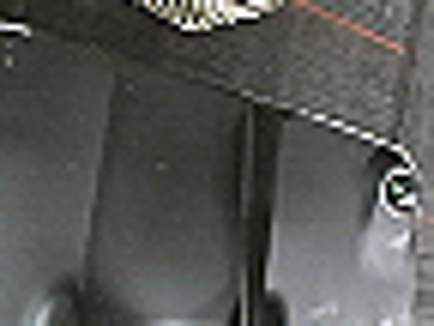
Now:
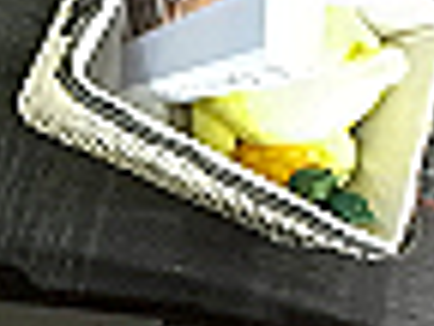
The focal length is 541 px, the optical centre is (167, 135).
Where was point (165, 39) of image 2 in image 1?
out of view
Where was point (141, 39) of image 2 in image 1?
out of view
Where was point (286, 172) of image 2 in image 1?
out of view
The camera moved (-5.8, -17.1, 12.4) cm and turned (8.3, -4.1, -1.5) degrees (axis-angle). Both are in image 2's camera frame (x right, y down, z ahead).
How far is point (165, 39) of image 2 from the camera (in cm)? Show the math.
Same point in image 1: out of view, so can't triangulate
Depth by eye ~ 46.6 cm
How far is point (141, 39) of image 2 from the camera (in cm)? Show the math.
Same point in image 1: out of view, so can't triangulate
Depth by eye ~ 50.6 cm
